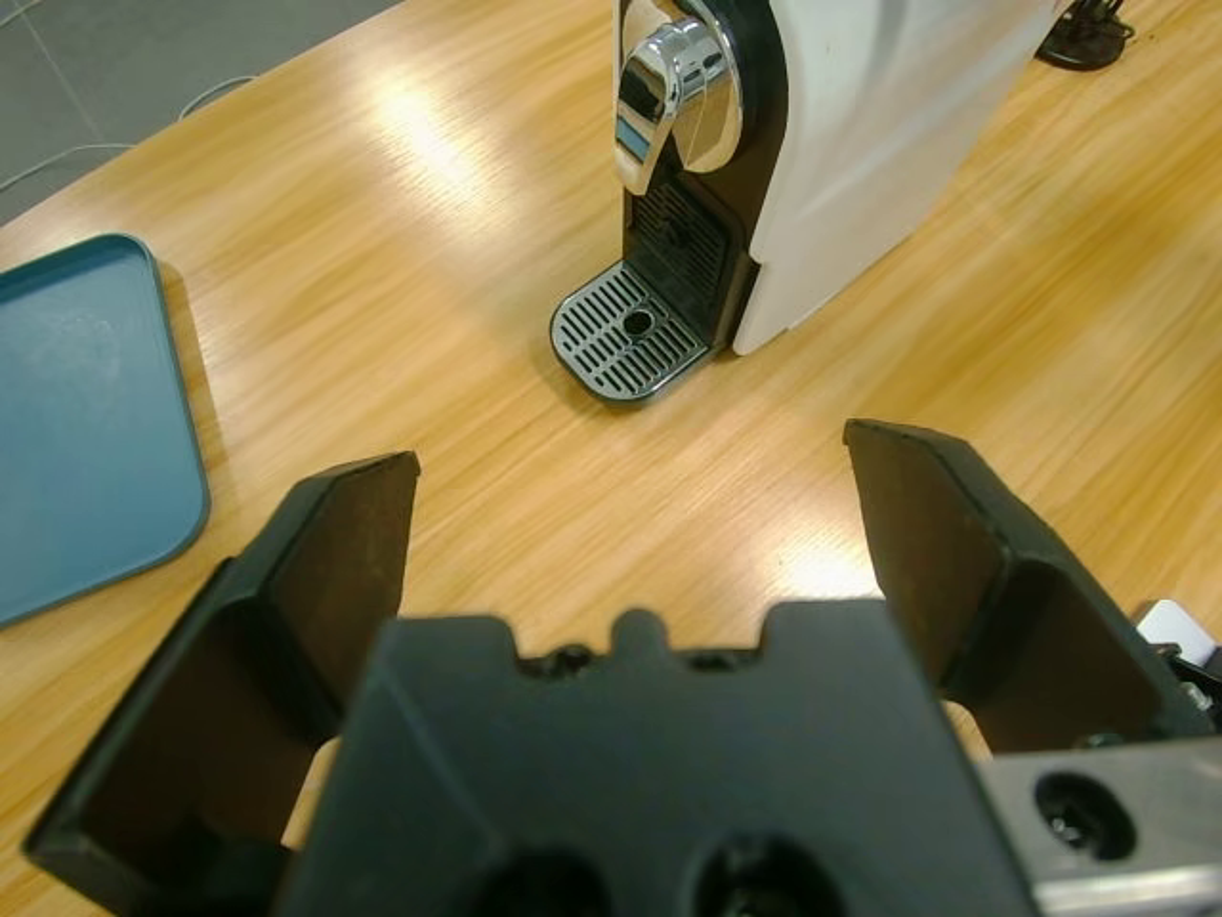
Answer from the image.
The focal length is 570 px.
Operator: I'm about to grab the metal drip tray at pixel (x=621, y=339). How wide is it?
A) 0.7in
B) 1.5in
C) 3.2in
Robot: C)
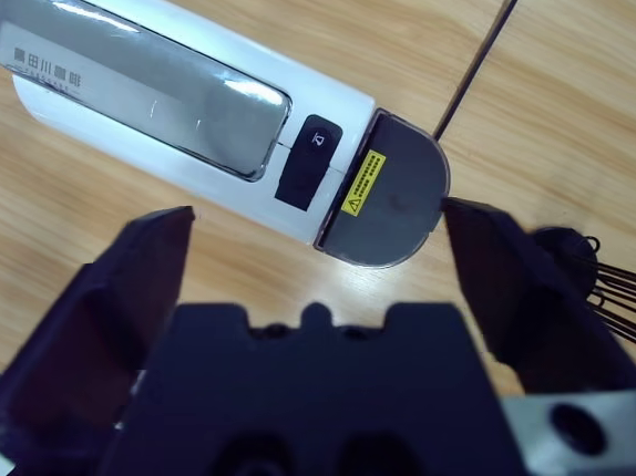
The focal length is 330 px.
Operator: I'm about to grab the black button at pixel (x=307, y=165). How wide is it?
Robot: 0.8in.
